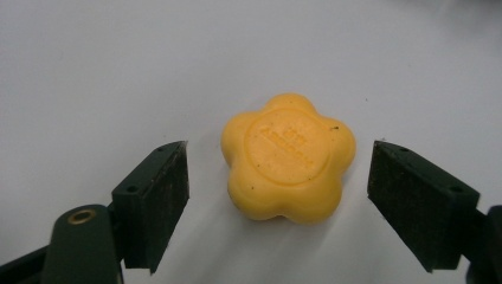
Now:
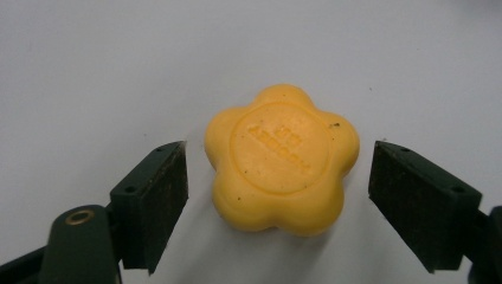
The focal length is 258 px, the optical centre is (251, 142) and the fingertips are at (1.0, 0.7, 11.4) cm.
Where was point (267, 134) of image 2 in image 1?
[276, 134]
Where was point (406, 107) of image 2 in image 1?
[399, 115]
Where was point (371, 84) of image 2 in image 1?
[367, 95]
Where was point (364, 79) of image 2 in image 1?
[361, 91]
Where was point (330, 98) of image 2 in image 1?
[331, 107]
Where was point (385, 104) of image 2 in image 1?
[380, 112]
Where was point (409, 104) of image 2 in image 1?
[401, 113]
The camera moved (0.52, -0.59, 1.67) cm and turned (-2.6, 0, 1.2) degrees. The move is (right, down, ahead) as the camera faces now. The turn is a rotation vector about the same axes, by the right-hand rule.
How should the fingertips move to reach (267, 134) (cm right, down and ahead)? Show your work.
Same point in image 1: (276, 134)
Lens distortion: small
With the camera's turn undone = (276, 134) rotated by (2.6, 0, -1.2) degrees = (276, 122)
Shift in y = 122 − 134 = -12 px
Pixels from centre = 122 − 142 = -20 px
Depth = (focal length × move down − pixels from centre × move ahead) ÷ shift = (258 × (-0.59) − (-20) × 1.67) ÷ (-12) = (-152.22 − (-33.4)) ÷ (-12) = -118.82 ÷ (-12) = 9.9 cm
Right of the camera = (x − centre x) × depth ÷ focal length = (267 − 251) × 9.9 ÷ 258 = 0.6 cm
Down from the camera = (y − centre y) × depth ÷ focal length = (134 − 142) × 9.9 ÷ 258 = -0.3 cm
Offset = (right, down, depth) − fingertips = (0.6, -0.3, 9.9) − (1.0, 0.7, 11.4) = (-0.4, -1.0, -1.5) cm
Is that point where the fingertips would close? maybe
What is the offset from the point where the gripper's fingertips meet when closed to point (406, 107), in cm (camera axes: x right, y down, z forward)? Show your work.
Same point in image 1: (399, 115)
Lens distortion: small
With the camera's turn undone = (399, 115) rotated by (2.6, 0, -1.2) degrees = (399, 100)
Shift in x = 399 − 406 = -7 px, too small to triangulate
Depth by eye ≈ 14.2 cm
Right of the camera = (x − centre x) × depth ÷ focal length = (406 − 251) × 14.2 ÷ 258 = 8.5 cm
Down from the camera = (y − centre y) × depth ÷ focal length = (107 − 142) × 14.2 ÷ 258 = -1.9 cm
Offset = (right, down, depth) − fingertips = (8.5, -1.9, 14.2) − (1.0, 0.7, 11.4) = (7.5, -2.6, 2.8) cm
Is that point where the fingertips would close? no
